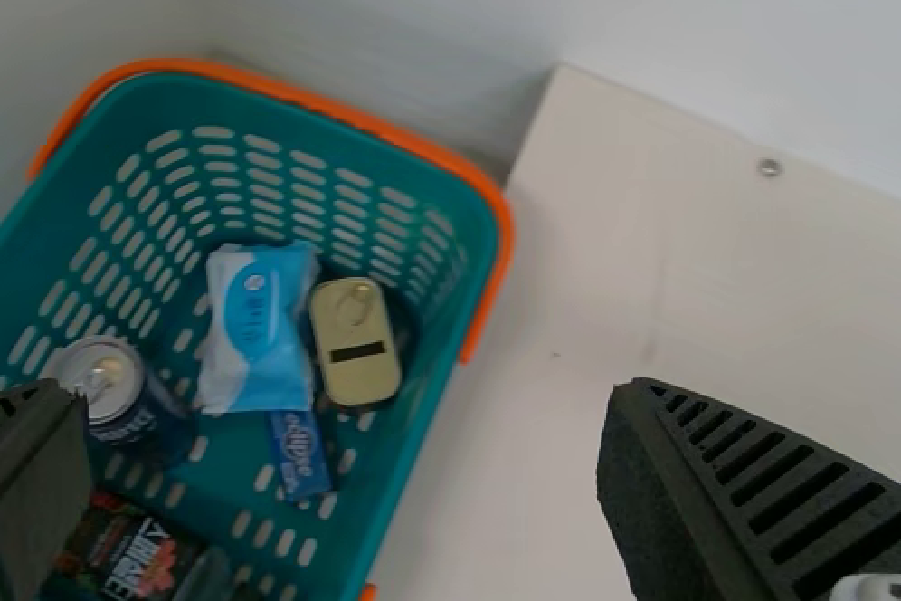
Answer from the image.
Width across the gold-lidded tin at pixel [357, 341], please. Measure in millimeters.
My estimate is 61 mm.

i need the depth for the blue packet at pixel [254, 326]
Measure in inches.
Somewhere near 20.8 in.

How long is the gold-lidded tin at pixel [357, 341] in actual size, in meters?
I'd guess 0.103 m.

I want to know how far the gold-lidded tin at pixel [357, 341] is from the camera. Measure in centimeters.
The gold-lidded tin at pixel [357, 341] sits about 54.0 cm away.

